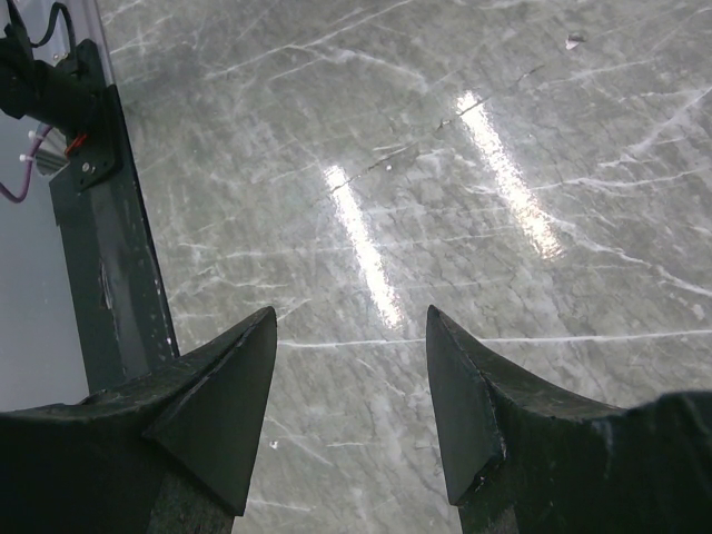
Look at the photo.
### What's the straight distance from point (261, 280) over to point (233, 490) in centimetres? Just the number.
29.6

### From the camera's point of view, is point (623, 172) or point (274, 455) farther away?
point (274, 455)

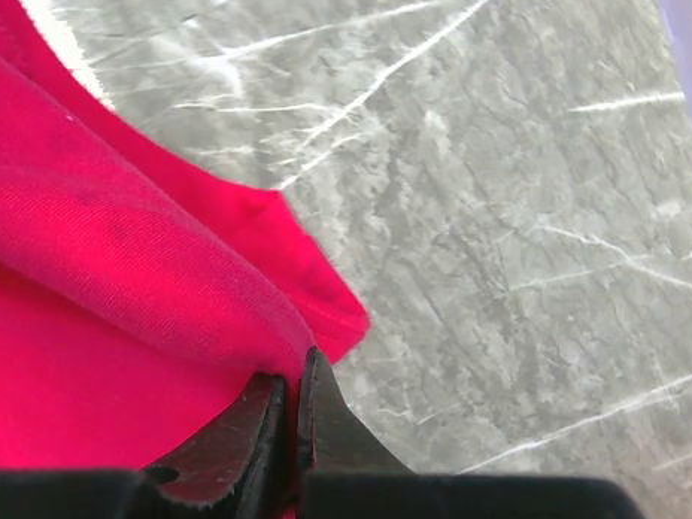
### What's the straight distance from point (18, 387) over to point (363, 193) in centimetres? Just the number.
14.3

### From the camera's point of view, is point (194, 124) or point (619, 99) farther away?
point (619, 99)

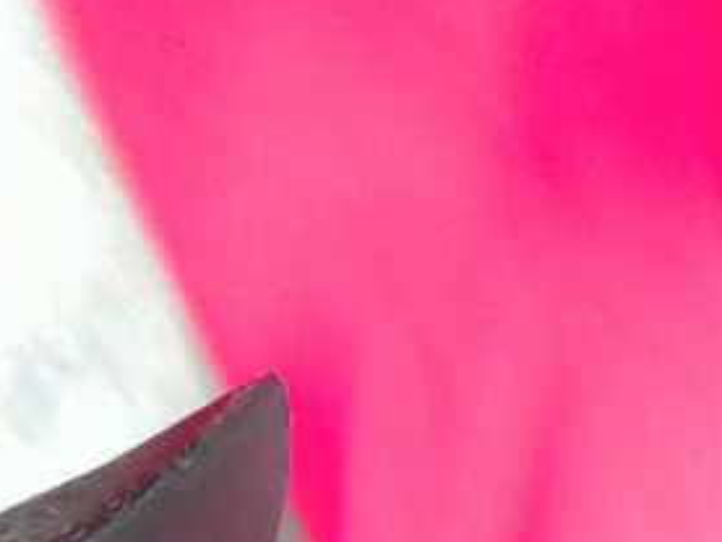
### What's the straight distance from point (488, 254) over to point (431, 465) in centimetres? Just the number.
5.8

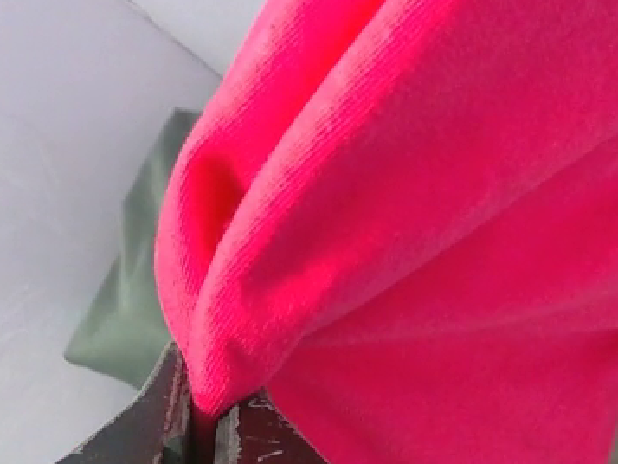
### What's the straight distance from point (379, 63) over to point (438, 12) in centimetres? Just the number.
1.1

